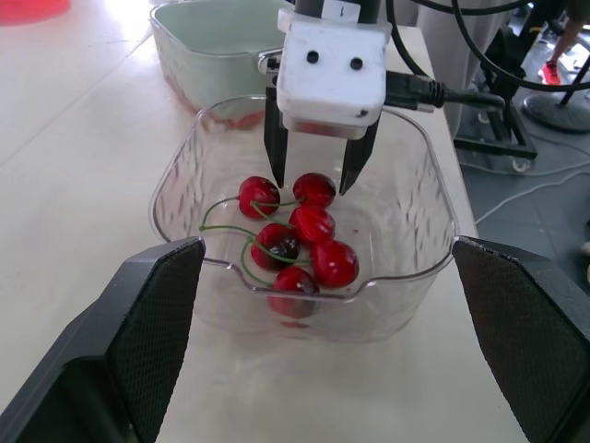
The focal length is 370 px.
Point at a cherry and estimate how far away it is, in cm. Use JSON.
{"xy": [335, 262], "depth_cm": 21.7}
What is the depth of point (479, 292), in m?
0.087
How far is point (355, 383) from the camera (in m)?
0.191
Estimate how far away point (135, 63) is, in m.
0.441
